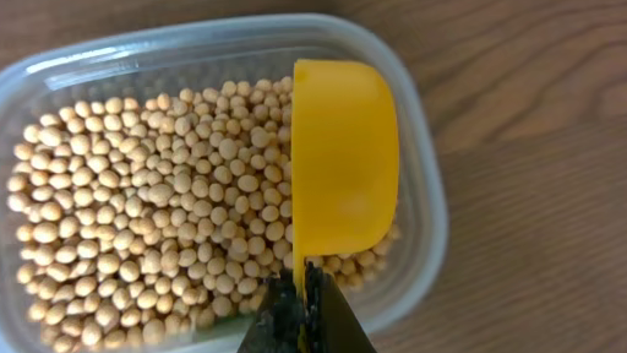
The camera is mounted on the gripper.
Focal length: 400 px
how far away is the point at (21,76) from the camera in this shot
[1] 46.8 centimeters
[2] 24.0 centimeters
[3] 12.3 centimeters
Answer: 3
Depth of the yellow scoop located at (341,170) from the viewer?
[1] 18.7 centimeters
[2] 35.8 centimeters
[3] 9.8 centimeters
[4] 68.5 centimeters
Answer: 3
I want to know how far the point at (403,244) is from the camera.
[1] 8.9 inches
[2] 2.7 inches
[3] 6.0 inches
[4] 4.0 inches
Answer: 3
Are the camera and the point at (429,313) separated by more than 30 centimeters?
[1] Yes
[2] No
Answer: 2
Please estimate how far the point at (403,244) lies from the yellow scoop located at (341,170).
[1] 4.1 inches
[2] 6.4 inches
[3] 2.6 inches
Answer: 3
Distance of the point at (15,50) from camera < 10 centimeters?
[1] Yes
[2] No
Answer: 2
